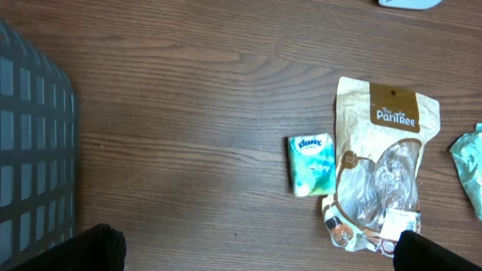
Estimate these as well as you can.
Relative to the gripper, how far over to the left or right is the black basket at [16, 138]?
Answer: I'd say 0.171 m to the left.
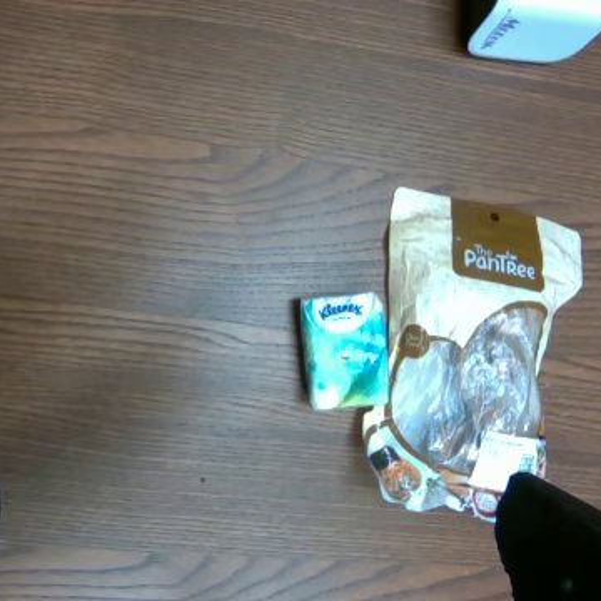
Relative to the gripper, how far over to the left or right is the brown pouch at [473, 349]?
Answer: I'd say 0.161 m to the right.
